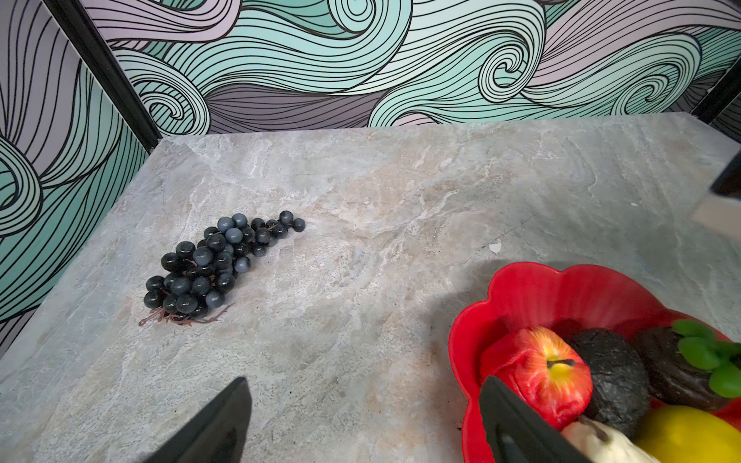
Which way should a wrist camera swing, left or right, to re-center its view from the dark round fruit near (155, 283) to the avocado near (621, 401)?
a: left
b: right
b
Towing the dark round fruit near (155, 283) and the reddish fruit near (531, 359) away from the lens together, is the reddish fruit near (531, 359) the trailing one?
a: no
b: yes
b
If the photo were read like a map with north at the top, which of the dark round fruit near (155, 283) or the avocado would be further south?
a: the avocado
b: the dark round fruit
a
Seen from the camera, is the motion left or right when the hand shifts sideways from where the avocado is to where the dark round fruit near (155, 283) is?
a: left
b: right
a
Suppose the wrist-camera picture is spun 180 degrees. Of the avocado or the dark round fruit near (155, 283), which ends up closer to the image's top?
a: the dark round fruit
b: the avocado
b
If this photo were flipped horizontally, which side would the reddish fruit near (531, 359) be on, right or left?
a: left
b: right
a
